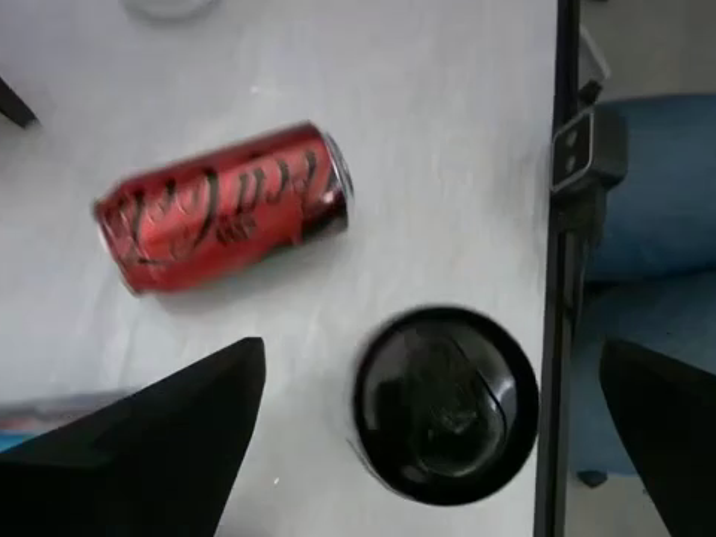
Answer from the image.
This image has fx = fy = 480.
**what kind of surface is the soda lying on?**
a white tabletop

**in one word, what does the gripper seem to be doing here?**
grasping

**How far off is the black table frame bar located at (558,299) from whoever took this picture?**
30.9 cm

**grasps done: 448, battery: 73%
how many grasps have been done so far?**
448 grasps have been done so far.

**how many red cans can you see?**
just one

